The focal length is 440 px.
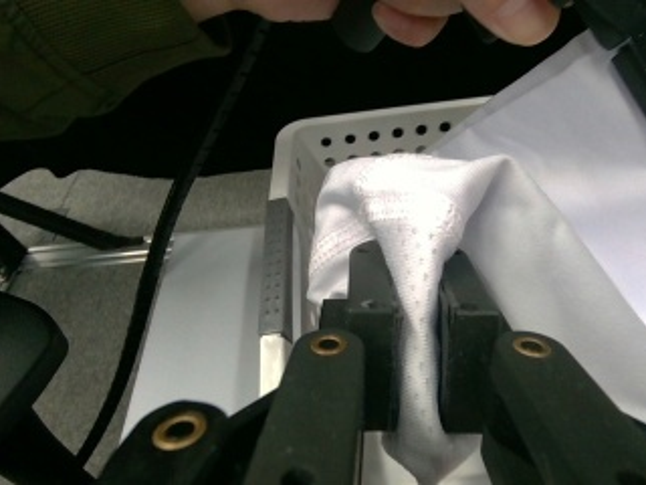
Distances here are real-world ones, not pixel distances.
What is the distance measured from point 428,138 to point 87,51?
18.6 centimetres

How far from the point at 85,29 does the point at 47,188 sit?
144.1 cm

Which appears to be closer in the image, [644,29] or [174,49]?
[644,29]

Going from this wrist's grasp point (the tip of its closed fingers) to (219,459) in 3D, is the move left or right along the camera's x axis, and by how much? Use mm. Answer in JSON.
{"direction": "left", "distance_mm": 31}

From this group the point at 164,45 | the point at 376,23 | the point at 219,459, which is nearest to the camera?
the point at 219,459

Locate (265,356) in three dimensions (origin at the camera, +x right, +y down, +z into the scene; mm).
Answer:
(-22, 45, 175)

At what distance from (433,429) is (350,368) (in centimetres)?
2.6

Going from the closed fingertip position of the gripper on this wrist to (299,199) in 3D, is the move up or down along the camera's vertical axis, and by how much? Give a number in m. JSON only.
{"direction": "up", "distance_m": 0.033}

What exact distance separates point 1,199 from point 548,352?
1.293 metres

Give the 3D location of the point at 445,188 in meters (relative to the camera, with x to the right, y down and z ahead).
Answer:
(0.026, -0.011, 0.091)

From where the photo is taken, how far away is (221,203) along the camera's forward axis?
1.247 m

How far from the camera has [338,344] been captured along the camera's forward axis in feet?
0.233

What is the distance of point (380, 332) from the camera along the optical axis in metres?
0.076

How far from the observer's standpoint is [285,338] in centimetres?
18.2

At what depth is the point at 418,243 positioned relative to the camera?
0.084 metres

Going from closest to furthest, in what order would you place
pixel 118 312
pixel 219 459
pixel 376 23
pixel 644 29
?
pixel 219 459, pixel 644 29, pixel 376 23, pixel 118 312

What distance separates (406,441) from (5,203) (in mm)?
1261

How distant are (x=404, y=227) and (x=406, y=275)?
1.0 centimetres

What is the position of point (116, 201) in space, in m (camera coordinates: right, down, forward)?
(-0.604, -0.121, 1.338)

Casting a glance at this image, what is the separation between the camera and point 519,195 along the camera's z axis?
0.324 feet

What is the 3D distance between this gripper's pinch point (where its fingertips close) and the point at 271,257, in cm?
10.4

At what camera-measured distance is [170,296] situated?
303mm

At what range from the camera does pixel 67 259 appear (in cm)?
125.7

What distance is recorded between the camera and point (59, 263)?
1263 mm

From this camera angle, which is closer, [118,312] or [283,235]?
[283,235]

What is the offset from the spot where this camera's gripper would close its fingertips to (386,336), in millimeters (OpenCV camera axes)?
(-7, 8, -35)
